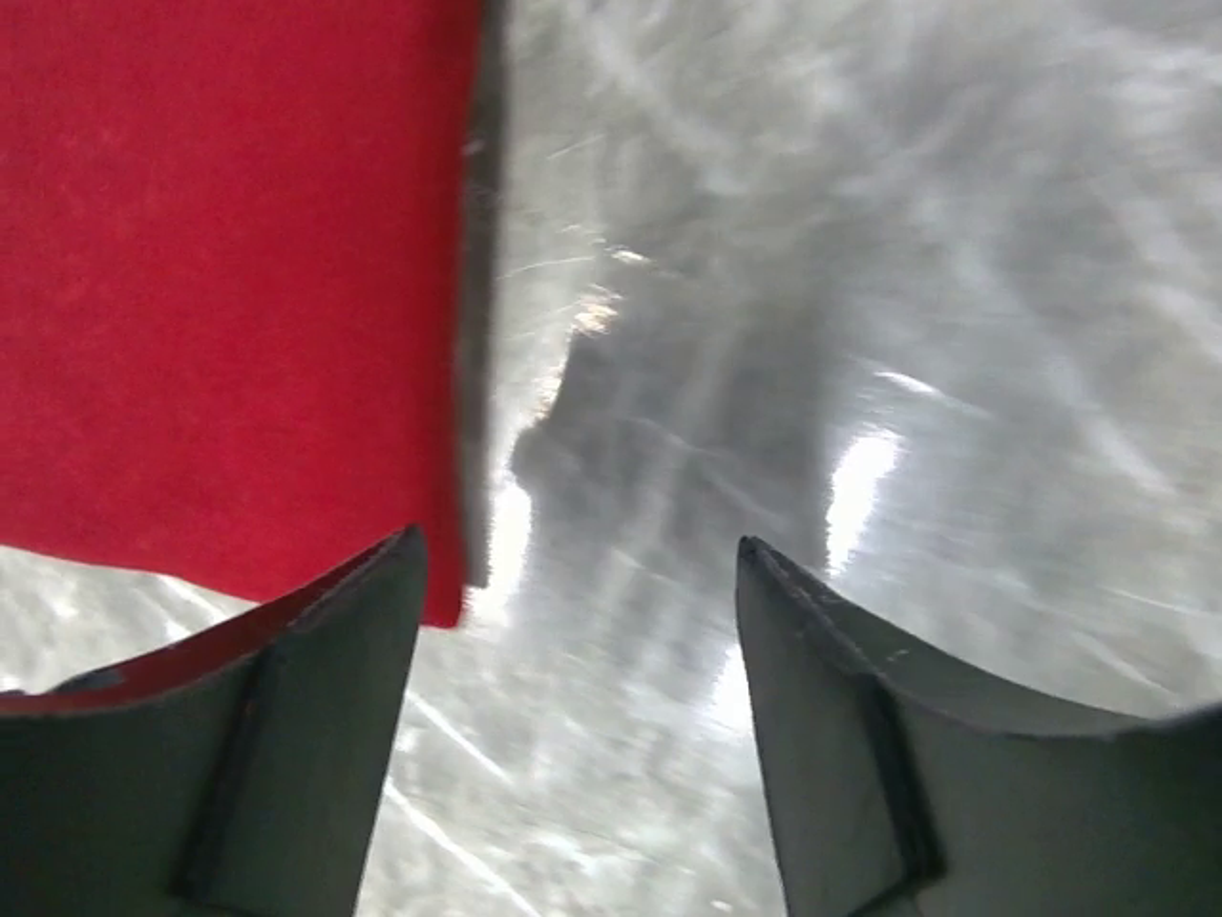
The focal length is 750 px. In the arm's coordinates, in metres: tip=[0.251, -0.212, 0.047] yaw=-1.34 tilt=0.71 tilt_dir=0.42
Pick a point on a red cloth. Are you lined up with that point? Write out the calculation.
Red cloth: pixel (235, 170)
Going straight down, the gripper lands at: (609, 507)
Error right in the picture ≈ -0.087 m
Error up in the picture ≈ 0.079 m
Picture right, in the arm's axes = (cos(yaw), sin(yaw)) = (cos(-1.34), sin(-1.34)) = (0.229, -0.973)
Picture up, in the arm's axes = (-sin(yaw), cos(yaw)) = (0.973, 0.229)
Move = error right × picture right + error up × picture up = -0.087 × (0.229, -0.973) + 0.079 × (0.973, 0.229) = (0.057, 0.103) m
Goal = tip + move = (0.251, -0.212) + (0.057, 0.103) = (0.308, -0.109) m
Length of the move = √(0.057² + 0.103²) = 0.118 m
Lined up (within 0.02 m)? 0.118 ≥ 0.02, so no
